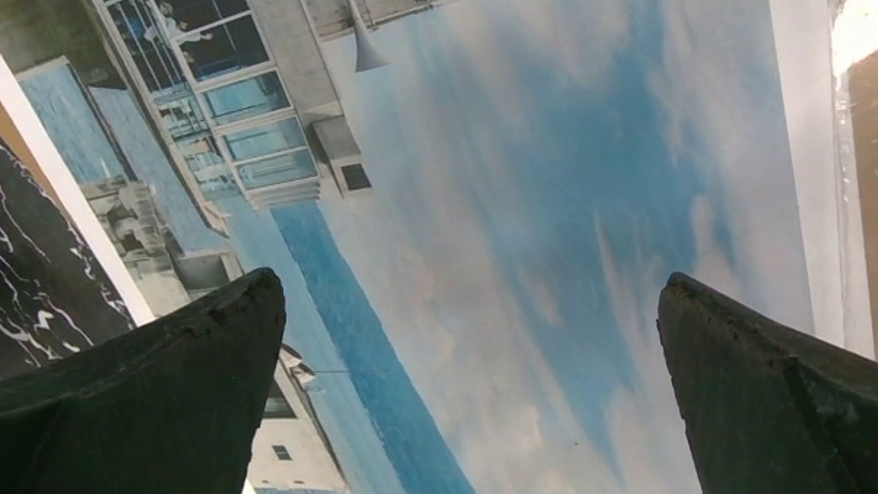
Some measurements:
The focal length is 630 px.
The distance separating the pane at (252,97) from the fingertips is 113 mm.
